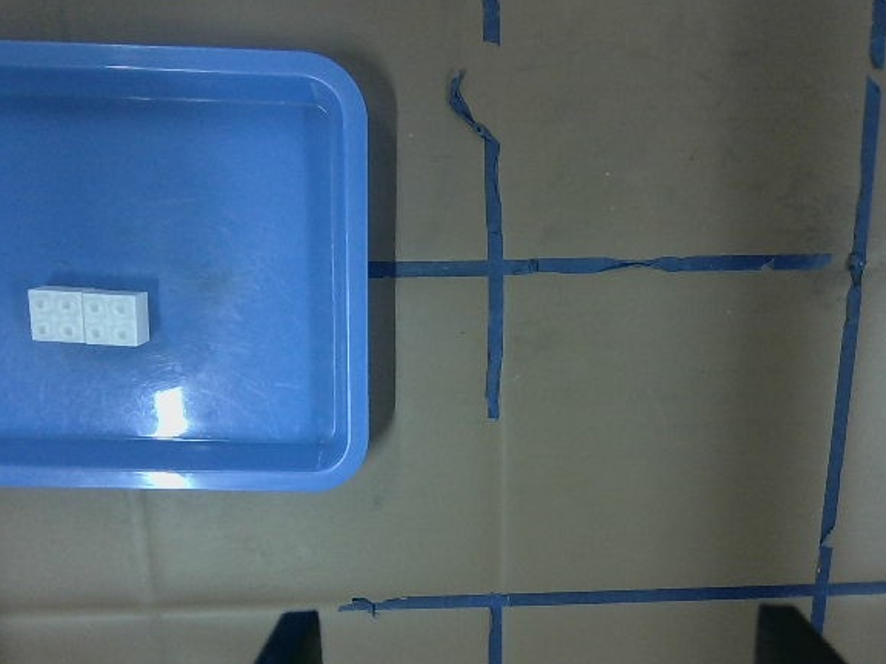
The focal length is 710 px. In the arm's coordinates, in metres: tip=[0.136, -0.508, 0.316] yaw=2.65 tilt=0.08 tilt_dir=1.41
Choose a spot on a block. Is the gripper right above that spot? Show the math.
Block: at (56, 305)
Going straight down, the gripper lands at: (488, 371)
Error right in the image ≈ -0.267 m
Error up in the image ≈ 0.052 m
Image right, in the arm's axes = (cos(yaw), sin(yaw)) = (cos(2.65), sin(2.65)) = (-0.882, 0.472)
Image up, in the arm's axes = (-sin(yaw), cos(yaw)) = (-0.472, -0.882)
Move = error right × image right + error up × image up = -0.267 × (-0.882, 0.472) + 0.052 × (-0.472, -0.882) = (0.211, -0.172) m
Target = tip + move = (0.136, -0.508) + (0.211, -0.172) = (0.347, -0.680) m
Length of the move = √(0.211² + (-0.172)²) = 0.272 m
Lined up (within 0.02 m)? 0.272 ≥ 0.02, so no
